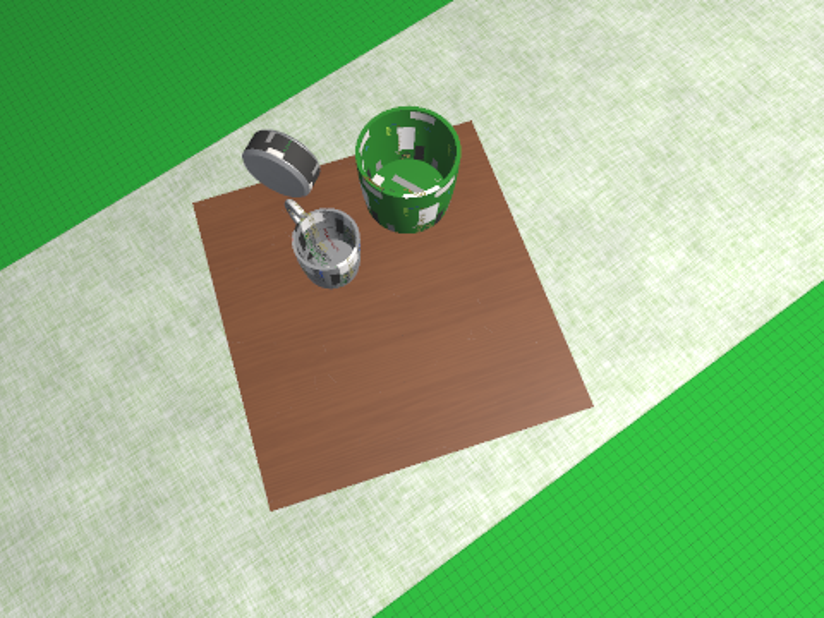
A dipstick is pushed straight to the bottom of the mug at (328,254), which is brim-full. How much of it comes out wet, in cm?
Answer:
6.2
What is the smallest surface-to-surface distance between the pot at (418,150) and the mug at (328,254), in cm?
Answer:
3.1
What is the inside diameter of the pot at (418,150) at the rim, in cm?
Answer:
10.1
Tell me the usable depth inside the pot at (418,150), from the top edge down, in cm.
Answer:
9.0
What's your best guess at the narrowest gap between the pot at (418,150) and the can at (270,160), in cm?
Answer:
4.5
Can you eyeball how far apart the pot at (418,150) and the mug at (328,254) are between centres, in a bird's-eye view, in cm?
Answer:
12.1
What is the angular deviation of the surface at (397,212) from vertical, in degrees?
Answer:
3
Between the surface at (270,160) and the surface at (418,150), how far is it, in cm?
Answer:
17.4
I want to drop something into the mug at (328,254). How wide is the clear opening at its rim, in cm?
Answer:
6.5
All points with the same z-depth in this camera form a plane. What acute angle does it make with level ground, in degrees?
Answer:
19
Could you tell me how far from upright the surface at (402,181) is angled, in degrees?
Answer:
90
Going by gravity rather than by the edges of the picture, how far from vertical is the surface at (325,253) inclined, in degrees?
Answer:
89
